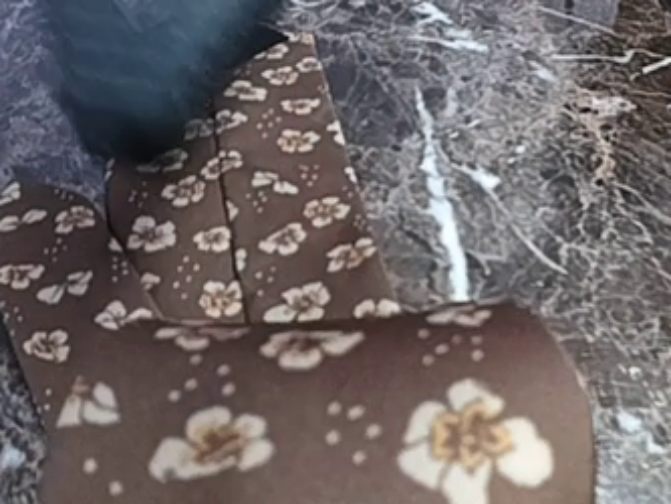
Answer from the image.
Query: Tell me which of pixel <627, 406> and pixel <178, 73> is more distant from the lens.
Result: pixel <627, 406>
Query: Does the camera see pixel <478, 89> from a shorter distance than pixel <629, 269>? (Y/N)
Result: N
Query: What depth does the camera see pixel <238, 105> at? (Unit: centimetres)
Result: approx. 19.9 centimeters
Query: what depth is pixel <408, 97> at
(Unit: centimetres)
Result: approx. 21.3 centimeters
